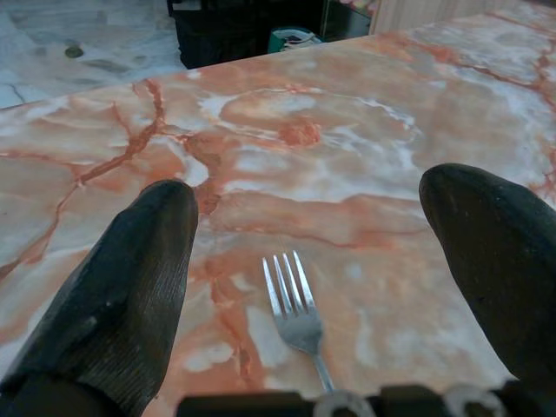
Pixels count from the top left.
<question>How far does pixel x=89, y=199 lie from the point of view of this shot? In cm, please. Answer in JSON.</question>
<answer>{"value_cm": 23.9}</answer>
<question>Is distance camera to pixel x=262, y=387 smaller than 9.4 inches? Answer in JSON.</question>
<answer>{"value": true}</answer>
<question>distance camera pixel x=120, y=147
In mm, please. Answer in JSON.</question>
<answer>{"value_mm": 282}</answer>
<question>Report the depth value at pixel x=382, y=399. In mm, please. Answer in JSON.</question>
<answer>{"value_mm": 64}</answer>
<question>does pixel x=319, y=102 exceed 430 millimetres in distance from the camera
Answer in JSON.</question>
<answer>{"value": false}</answer>
